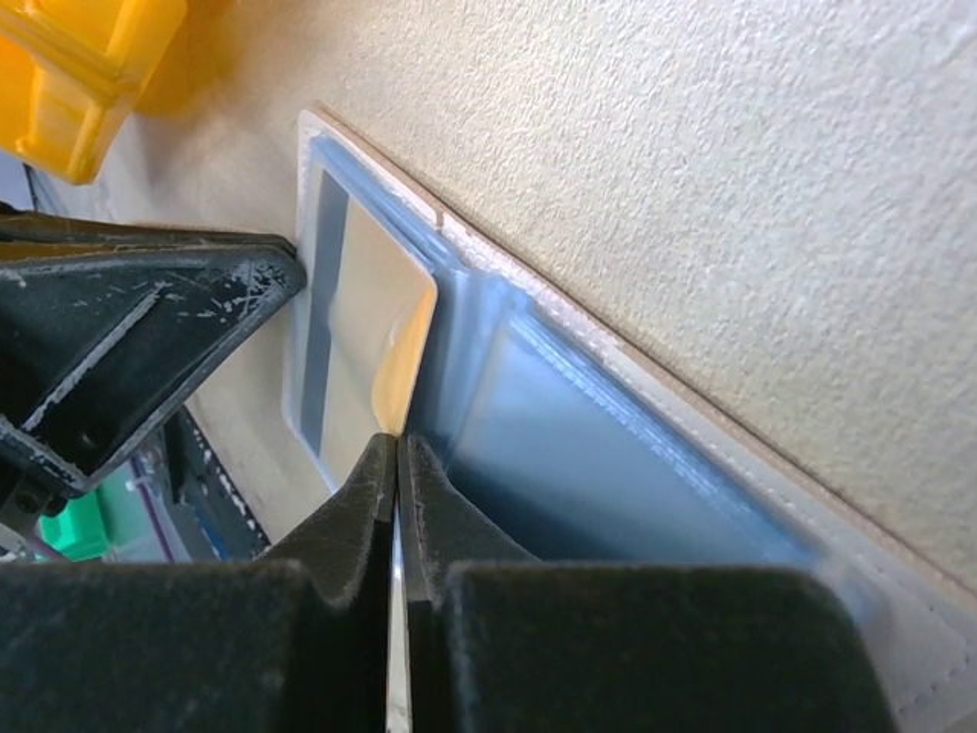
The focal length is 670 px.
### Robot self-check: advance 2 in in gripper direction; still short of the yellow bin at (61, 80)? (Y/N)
Y

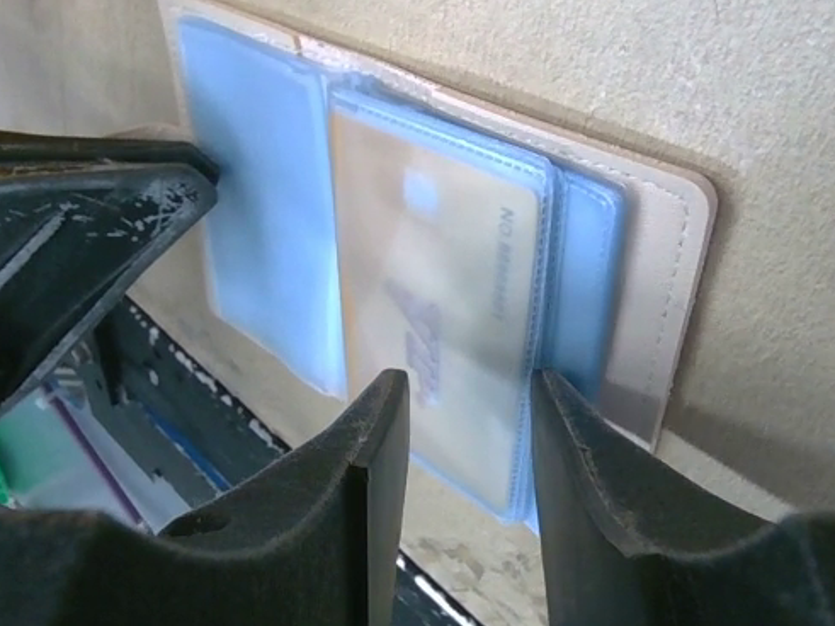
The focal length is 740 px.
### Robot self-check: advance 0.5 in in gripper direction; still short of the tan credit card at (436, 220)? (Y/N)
Y

